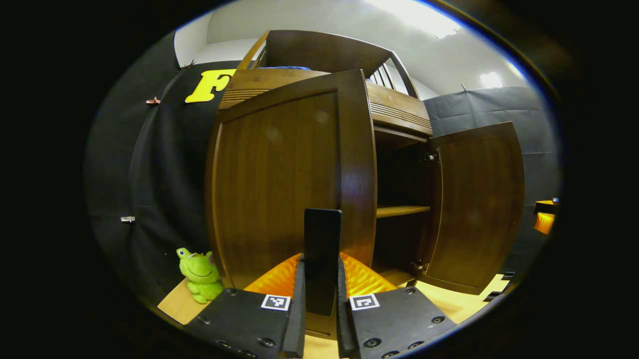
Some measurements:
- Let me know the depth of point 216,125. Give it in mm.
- About 228 mm from the camera.
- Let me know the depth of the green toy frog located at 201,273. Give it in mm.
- About 286 mm from the camera.
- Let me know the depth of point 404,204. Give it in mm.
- About 446 mm from the camera.
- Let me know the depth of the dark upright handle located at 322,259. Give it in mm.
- About 109 mm from the camera.
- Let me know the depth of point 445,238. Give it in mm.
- About 297 mm from the camera.
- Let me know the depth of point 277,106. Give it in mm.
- About 173 mm from the camera.
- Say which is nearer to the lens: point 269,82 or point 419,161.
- Point 269,82, it seems.
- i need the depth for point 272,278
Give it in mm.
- Point 272,278 sits about 87 mm away.
